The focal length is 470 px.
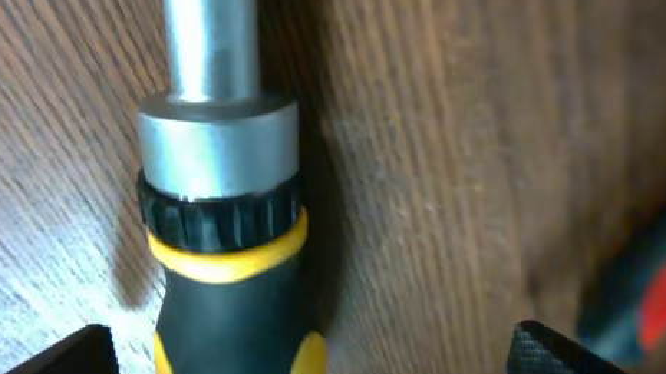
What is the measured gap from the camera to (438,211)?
0.094 metres

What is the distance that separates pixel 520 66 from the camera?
0.079 metres

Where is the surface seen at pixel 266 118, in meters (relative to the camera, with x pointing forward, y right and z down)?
(0.061, -0.009, -0.009)

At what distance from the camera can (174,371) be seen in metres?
0.075

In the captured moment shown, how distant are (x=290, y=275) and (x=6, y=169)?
5.7 centimetres

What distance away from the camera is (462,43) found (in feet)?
0.249

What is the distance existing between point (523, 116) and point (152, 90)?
2.54 inches

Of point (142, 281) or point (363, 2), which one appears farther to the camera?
point (142, 281)

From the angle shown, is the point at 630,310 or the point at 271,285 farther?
the point at 630,310

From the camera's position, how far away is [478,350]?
0.382ft

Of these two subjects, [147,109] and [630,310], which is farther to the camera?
[630,310]

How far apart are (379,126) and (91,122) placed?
1.99 inches

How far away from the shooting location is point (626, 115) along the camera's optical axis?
0.084 metres

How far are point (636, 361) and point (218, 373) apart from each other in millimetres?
109

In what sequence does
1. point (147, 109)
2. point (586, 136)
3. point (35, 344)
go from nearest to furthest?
point (147, 109), point (586, 136), point (35, 344)

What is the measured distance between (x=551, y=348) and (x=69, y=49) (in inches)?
3.72

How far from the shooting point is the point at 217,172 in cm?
6.0

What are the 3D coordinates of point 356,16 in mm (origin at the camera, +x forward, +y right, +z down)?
(73, 4, -27)

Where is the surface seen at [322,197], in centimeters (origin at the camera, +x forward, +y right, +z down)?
(9.0, -0.2, 0.2)

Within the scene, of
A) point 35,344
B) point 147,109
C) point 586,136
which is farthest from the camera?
point 35,344

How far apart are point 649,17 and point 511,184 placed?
3.5 centimetres

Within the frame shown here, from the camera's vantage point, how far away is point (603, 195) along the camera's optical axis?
0.094 m

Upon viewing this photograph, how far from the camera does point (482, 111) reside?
0.271 feet
